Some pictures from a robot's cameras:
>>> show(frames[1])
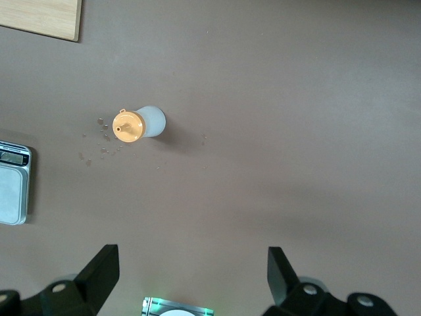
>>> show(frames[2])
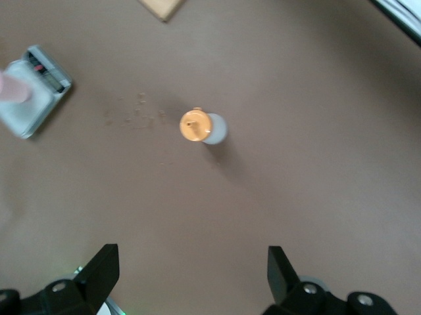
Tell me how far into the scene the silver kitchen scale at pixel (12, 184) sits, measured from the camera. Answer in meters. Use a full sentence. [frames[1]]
The silver kitchen scale at pixel (12, 184) is at a depth of 0.596 m.
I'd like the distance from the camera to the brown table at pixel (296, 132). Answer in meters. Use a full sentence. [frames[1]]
Measured from the camera, the brown table at pixel (296, 132) is 0.592 m away.
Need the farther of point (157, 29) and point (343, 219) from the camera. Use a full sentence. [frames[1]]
Looking at point (157, 29) and point (343, 219), the one further back is point (343, 219).
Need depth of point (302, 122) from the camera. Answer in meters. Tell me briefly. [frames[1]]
Judging by eye, point (302, 122) is 0.587 m from the camera.
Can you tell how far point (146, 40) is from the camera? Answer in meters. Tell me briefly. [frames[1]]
Along the camera's viewing axis, point (146, 40) is 0.556 m out.
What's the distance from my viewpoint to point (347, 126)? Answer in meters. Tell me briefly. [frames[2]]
The scene depth at point (347, 126) is 0.536 m.
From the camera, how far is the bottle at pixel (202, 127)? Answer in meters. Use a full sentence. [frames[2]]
The estimated depth of the bottle at pixel (202, 127) from the camera is 0.440 m.
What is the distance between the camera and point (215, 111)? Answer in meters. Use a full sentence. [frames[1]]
Relative to the camera, point (215, 111) sits at a depth of 0.586 m.
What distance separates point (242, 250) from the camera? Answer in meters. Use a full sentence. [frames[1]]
From where the picture was taken, point (242, 250) is about 0.658 m away.
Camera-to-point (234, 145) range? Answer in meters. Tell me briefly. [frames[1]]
The depth of point (234, 145) is 0.602 m.
